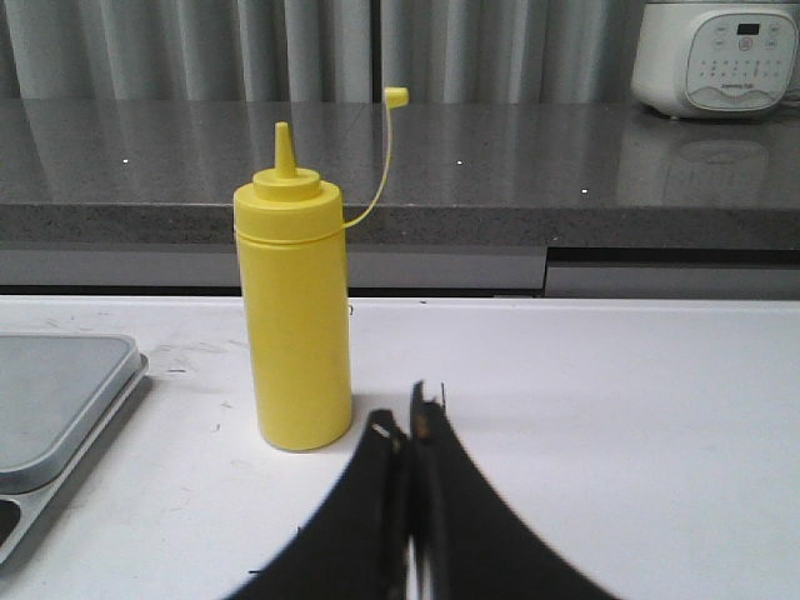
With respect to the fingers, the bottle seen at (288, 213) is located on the left.
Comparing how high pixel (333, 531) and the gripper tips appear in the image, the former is lower.
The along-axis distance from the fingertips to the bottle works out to 22.3 cm.
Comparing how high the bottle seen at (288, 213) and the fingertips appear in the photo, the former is higher.
